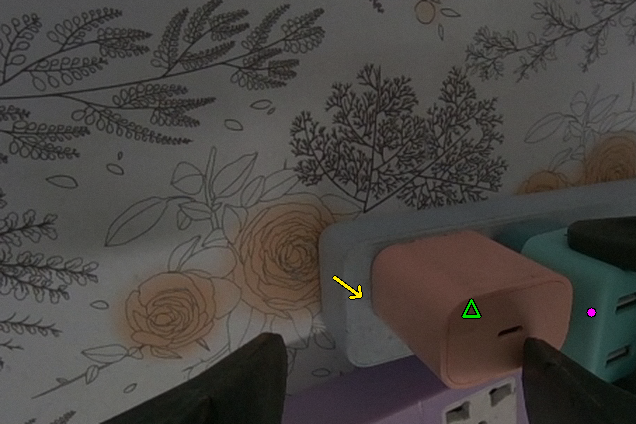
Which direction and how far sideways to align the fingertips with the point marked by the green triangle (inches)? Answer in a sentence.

The off-center distance of the point marked by the green triangle from the gripper centerline is 0.7 inches to the right.

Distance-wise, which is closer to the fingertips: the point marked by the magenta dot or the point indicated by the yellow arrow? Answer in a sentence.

Comparing the point marked by the magenta dot with the point indicated by the yellow arrow, the fingertips are nearer to the point indicated by the yellow arrow.

